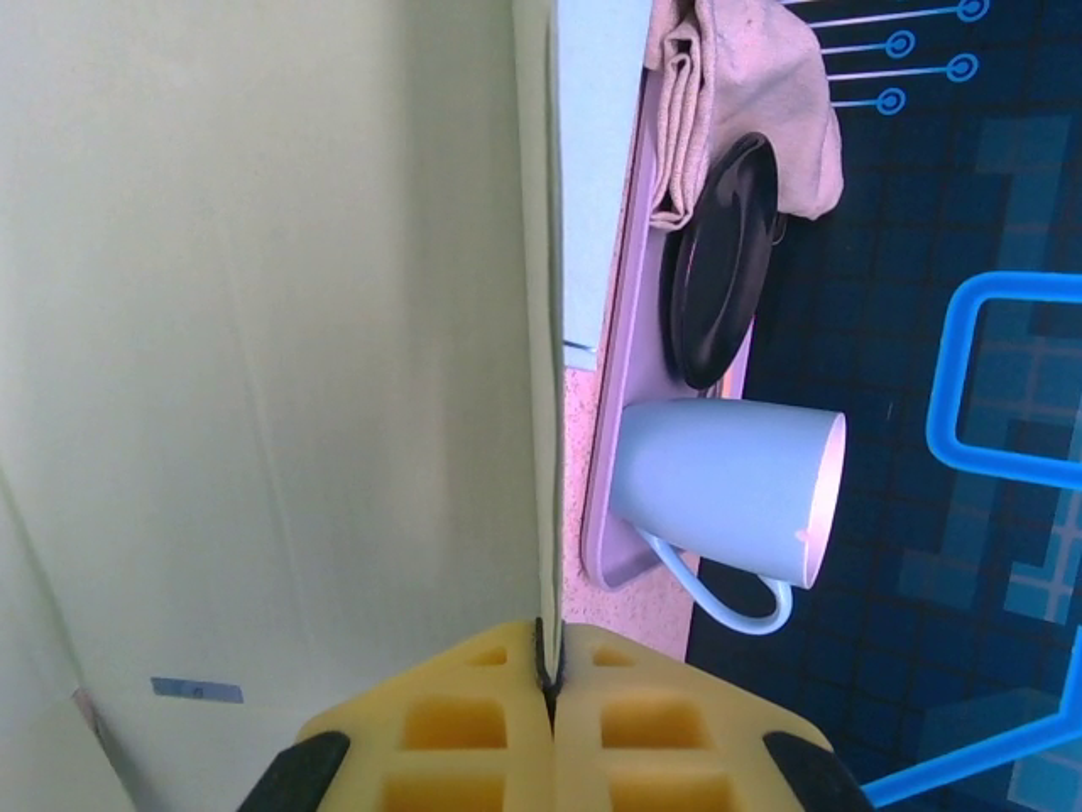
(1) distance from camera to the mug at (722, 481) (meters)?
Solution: about 0.296 meters
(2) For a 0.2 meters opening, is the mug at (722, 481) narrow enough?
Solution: yes
